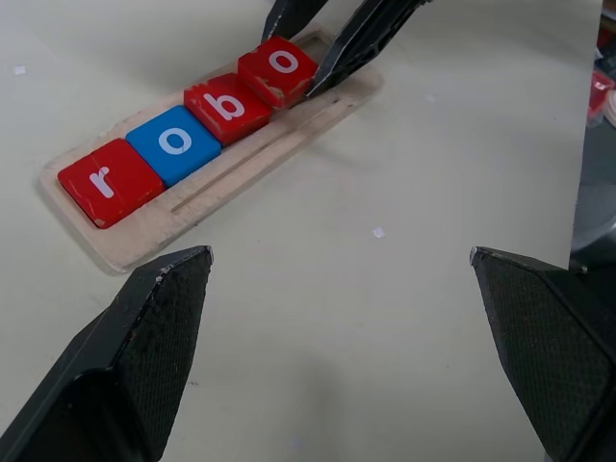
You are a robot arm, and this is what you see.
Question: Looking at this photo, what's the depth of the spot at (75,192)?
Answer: 6.2 inches

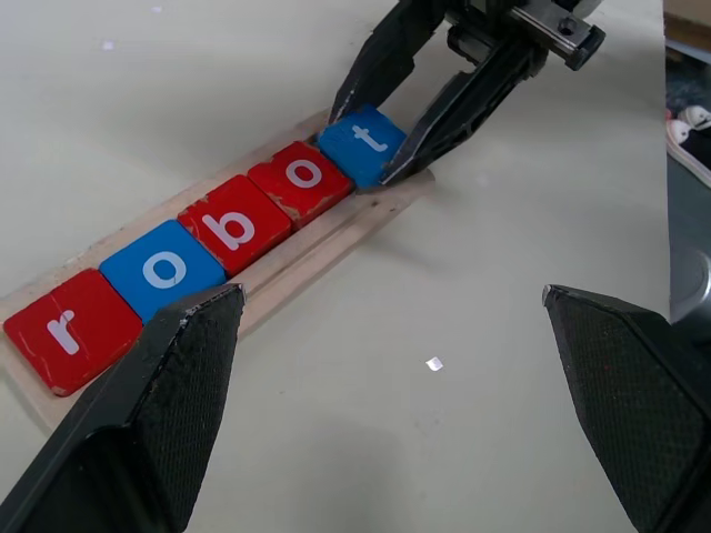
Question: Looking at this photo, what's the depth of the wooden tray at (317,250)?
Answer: 6.8 inches

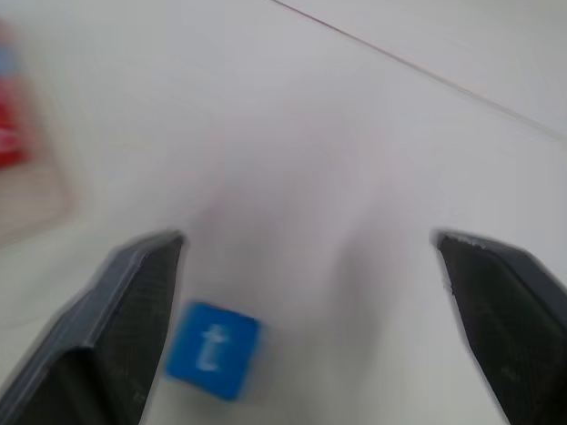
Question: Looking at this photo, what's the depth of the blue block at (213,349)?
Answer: 4.9 inches

